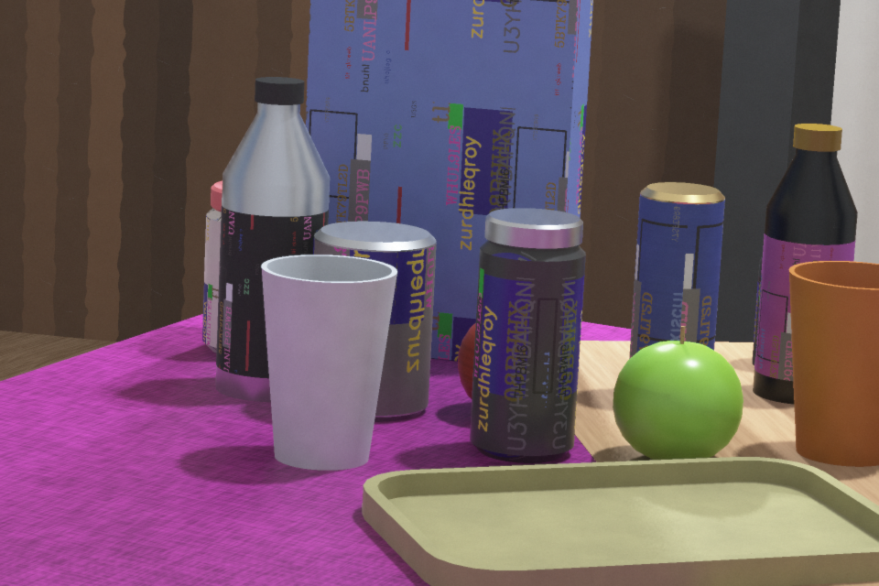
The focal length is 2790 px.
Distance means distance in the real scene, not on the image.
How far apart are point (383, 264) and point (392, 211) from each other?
0.787ft

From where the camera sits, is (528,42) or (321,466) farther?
(528,42)

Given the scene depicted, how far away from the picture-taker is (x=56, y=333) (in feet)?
17.281

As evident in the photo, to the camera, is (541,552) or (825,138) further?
(825,138)

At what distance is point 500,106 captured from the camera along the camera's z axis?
1.798 meters

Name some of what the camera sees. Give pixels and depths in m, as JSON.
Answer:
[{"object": "tray", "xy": [627, 524], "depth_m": 1.483}, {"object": "cup", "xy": [325, 355], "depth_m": 1.548}]

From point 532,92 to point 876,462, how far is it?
339 mm

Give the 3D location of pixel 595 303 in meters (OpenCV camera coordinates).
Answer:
(0.282, 0.019, 5.043)

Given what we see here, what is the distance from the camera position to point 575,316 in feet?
5.231

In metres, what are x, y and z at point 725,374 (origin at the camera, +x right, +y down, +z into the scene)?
(0.163, 0.047, 1.596)

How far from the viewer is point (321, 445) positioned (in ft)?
5.132

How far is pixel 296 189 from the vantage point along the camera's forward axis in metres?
1.687

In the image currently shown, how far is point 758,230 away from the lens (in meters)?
3.140

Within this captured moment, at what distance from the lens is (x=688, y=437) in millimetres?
1586

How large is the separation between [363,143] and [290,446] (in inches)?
12.39

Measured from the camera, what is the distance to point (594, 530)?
1.469 m

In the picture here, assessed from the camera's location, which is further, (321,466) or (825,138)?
(825,138)

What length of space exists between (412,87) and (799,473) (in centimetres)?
40.3
